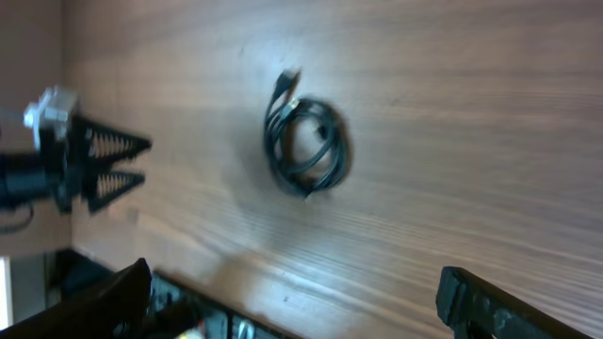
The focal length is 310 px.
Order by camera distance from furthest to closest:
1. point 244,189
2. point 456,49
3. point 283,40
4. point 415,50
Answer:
1. point 244,189
2. point 283,40
3. point 415,50
4. point 456,49

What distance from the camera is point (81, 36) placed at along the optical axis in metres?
0.748

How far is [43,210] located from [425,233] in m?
0.949

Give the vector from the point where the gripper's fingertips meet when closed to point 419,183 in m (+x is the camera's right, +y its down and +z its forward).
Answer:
(0.145, -0.018, 0.269)

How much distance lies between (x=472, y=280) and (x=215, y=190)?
504mm

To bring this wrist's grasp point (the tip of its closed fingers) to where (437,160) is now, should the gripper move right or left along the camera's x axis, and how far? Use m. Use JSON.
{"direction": "right", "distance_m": 0.161}

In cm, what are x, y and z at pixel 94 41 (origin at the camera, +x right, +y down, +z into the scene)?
(-48.4, -30.1, 71.8)

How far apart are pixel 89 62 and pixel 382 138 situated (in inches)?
29.15

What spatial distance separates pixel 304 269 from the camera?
0.462 metres

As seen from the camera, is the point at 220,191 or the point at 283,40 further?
the point at 220,191

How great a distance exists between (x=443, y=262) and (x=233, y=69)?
41.5 cm

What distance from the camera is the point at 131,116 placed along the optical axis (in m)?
0.662

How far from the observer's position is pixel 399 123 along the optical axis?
371 millimetres

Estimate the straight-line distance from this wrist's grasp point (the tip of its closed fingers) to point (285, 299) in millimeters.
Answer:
430

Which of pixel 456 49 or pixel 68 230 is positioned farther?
pixel 68 230

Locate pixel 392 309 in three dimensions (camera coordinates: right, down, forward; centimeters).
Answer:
(12.2, 18.3, 39.6)

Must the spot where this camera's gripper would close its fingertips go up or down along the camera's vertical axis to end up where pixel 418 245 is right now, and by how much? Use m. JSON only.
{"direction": "down", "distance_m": 0.059}

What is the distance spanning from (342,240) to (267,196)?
0.455 feet

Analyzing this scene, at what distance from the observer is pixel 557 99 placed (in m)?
0.291

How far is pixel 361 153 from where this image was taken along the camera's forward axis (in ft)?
1.309

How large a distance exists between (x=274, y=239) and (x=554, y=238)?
1.145 feet

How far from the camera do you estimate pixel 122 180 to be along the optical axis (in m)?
0.429

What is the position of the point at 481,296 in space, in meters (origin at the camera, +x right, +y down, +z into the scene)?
(0.047, 0.032, 0.077)

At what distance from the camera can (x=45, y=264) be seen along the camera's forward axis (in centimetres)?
195.5

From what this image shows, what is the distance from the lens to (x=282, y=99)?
17.94 inches

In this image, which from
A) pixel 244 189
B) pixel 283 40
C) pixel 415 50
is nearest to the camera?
pixel 415 50
